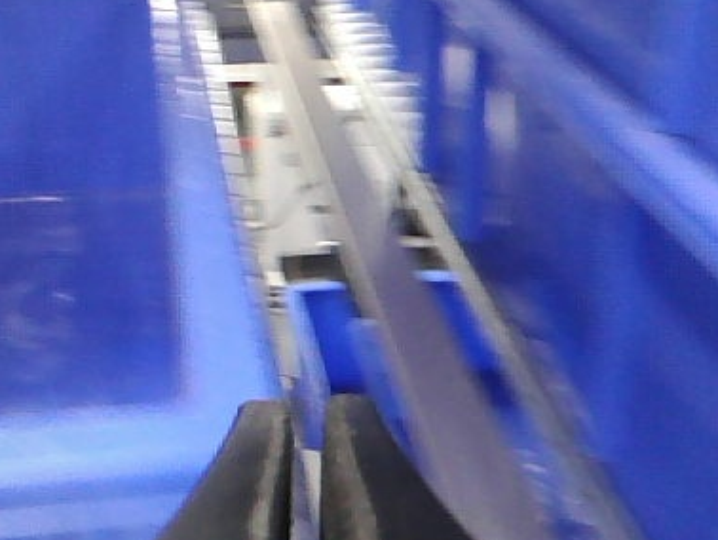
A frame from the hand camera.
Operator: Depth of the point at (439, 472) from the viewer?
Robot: 38.4cm
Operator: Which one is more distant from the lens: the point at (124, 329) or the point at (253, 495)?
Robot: the point at (124, 329)
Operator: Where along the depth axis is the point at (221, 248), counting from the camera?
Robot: 27.9cm
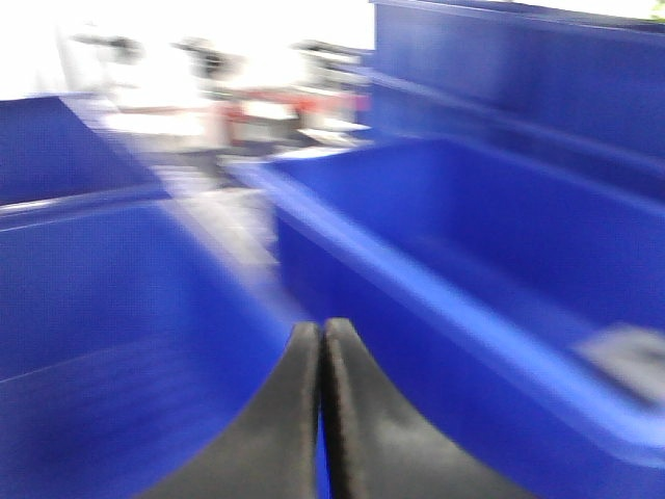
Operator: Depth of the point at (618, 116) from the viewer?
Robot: 74.3cm
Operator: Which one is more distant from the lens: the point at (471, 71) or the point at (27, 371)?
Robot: the point at (471, 71)
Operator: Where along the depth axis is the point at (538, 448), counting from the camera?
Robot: 29.7cm
